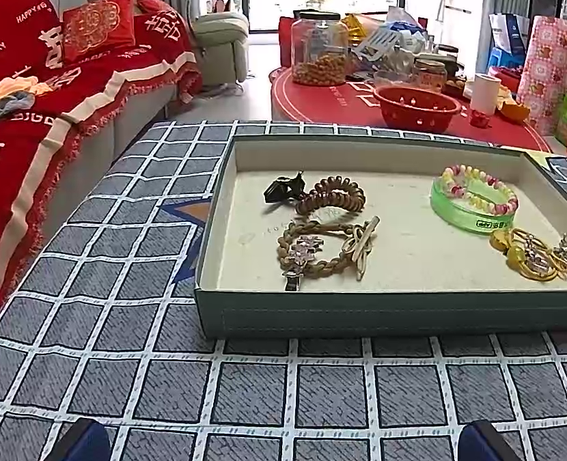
Let me know the depth of point (208,298).
A) 33.3 cm B) 12.4 cm C) 7.6 cm D) 20.3 cm
D) 20.3 cm
How far off is point (432,44) from whoever took this picture?
A) 181.4 cm B) 126.2 cm
B) 126.2 cm
I'd like to know which is nearer the camera: point (512,216) or point (65,192).
A) point (65,192) B) point (512,216)
B) point (512,216)
How much distance separates the camera from point (242,320)?
A) 93.3 cm B) 195.9 cm C) 44.4 cm D) 21.1 cm
D) 21.1 cm
Okay, point (248,190) versus point (61,202): which one's closer to the camera?
A) point (61,202) B) point (248,190)
B) point (248,190)
